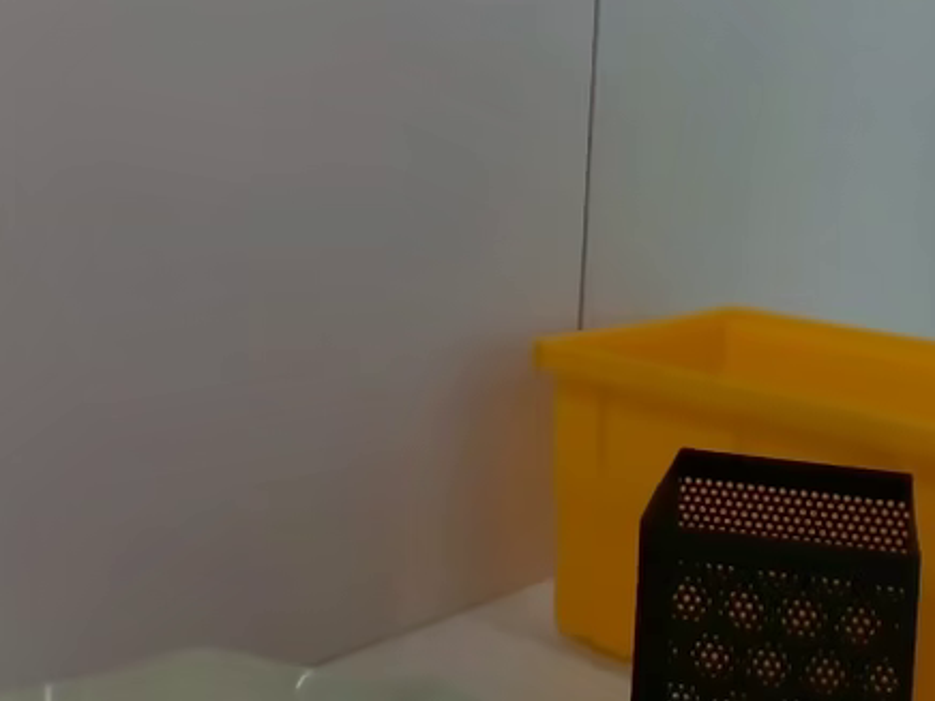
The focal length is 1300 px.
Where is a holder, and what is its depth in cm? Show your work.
Pixel: (779, 588)
Opposite edges: (637, 575), (918, 586)
Apparent span = √((918 − 637)² + (586 − 575)²) = 281 px
Physical span ≈ 7.0 cm
Depth = focal length × physical span / apparent span = 1300 × 7.0 / 281 = 32.4 cm
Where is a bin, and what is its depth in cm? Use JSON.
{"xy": [833, 408], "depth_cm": 42.7}
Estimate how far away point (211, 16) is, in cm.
41.6
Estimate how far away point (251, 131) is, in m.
0.432
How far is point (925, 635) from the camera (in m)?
0.417
